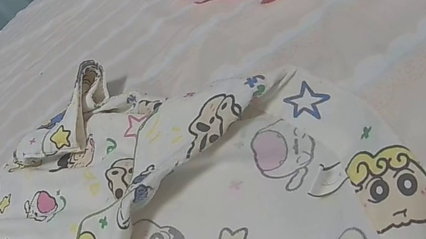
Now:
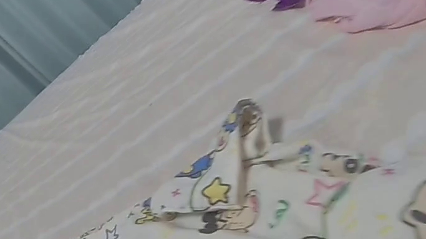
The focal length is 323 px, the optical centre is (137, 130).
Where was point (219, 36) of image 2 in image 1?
[104, 10]
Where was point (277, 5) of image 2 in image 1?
out of view
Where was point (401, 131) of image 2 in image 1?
[208, 81]
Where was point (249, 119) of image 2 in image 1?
[91, 77]
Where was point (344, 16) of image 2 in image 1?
out of view
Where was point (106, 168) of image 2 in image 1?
[0, 132]
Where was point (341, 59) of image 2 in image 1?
[183, 25]
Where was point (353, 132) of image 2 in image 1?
[173, 85]
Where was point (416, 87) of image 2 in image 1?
[231, 45]
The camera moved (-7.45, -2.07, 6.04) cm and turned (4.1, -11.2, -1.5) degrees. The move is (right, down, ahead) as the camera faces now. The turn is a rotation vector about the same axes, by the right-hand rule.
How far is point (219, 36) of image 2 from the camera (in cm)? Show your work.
In image 1: (104, 10)
Lens distortion: too large to triangulate
Estimated depth ≈ 49.5 cm
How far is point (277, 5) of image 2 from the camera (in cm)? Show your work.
In image 1: out of view, so can't triangulate
Estimated depth ≈ 41.9 cm
